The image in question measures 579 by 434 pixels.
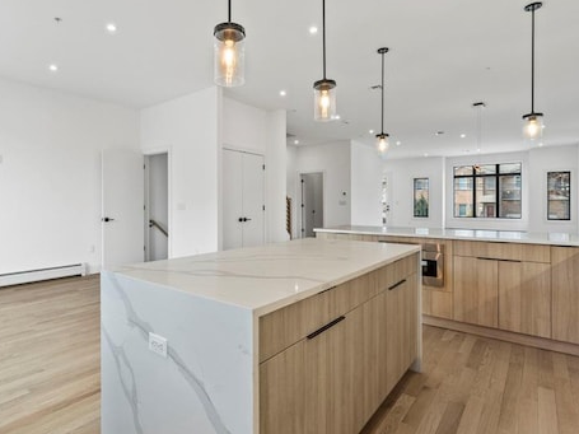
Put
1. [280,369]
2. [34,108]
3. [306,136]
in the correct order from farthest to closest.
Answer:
[306,136] > [34,108] > [280,369]

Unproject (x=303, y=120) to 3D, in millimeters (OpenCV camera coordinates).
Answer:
(242, -1936, 7128)

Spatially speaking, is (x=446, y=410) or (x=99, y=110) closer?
(x=446, y=410)

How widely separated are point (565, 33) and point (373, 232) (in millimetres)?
2636

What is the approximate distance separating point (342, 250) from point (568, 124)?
25.7 feet

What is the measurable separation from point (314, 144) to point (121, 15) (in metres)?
6.95

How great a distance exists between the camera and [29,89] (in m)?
4.76

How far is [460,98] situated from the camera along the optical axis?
5949 millimetres

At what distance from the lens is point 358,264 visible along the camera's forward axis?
5.86ft

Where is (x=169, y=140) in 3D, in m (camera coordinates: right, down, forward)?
(-2.00, -1.26, 5.67)

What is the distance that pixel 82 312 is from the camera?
3.61m

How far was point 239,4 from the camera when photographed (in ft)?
9.71

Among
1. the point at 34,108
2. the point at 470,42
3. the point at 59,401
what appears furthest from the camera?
the point at 34,108

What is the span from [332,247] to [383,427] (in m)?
1.07

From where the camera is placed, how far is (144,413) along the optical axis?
4.27 feet

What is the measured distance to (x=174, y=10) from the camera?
305cm

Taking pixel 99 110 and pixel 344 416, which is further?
pixel 99 110

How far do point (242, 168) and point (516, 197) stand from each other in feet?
31.9

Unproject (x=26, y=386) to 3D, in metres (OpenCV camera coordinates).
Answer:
(-1.72, 1.10, 2.14)

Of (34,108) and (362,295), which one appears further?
(34,108)

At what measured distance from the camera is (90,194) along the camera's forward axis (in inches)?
218

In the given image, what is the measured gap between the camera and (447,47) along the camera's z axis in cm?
397

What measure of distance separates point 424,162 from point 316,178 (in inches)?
182
